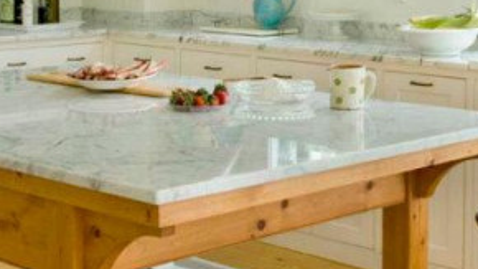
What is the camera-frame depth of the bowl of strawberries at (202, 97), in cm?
346.9
